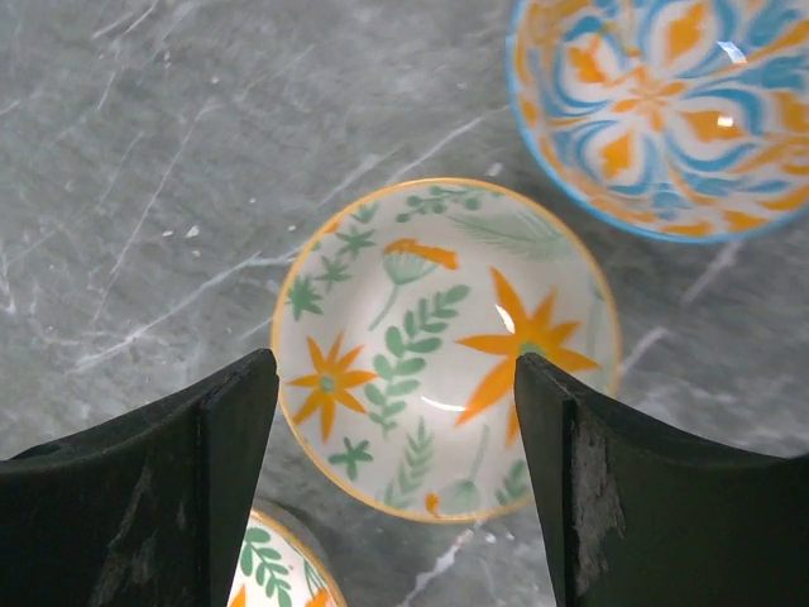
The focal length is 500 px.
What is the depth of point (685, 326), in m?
0.22
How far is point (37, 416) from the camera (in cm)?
25.1
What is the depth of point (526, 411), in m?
0.13
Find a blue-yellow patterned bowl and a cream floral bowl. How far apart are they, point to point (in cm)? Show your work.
Blue-yellow patterned bowl: pixel (661, 108), depth: about 20.4 cm
Cream floral bowl: pixel (411, 304), depth: about 21.8 cm
Difference across the image: about 13.2 cm
Depth difference = 21.8 - 20.4 = 1.4 cm
Straight-line distance = sqrt(difference across the image^2 + depth difference^2) = sqrt(13.2^2 + 1.4^2) = 13.3 cm
